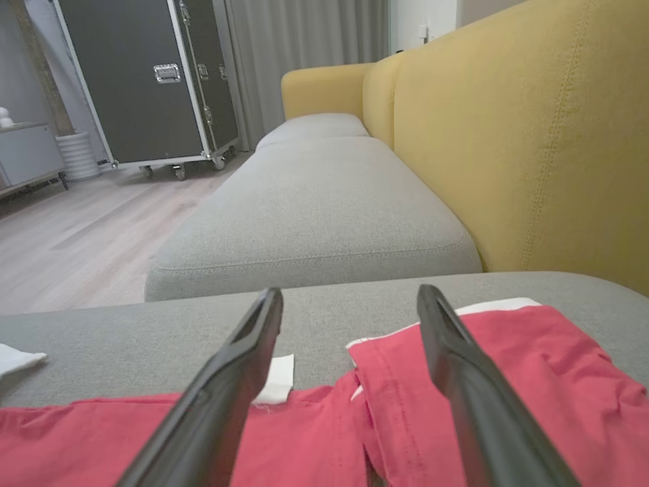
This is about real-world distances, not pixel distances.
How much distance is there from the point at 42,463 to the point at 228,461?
195mm

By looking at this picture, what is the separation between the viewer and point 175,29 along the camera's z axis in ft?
7.058

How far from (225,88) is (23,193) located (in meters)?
1.771

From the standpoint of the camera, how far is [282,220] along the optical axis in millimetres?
581

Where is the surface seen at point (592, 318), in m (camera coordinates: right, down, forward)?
(0.242, 0.067, 0.278)

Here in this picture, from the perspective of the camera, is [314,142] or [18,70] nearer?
[314,142]

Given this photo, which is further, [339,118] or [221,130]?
[221,130]

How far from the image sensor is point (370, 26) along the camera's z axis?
10.174 feet

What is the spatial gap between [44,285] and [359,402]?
148.6cm

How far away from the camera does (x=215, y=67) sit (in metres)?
2.778

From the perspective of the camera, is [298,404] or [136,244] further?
[136,244]

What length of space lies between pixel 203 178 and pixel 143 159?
16.34 inches

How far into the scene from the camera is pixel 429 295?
0.099 meters

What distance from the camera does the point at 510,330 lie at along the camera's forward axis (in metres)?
0.213

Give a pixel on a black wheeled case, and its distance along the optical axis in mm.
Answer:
[149, 75], 2256 mm

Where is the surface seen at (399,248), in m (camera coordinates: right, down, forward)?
(0.116, 0.008, 0.508)

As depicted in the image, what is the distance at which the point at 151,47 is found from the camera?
2.191m

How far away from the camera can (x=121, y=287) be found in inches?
45.88
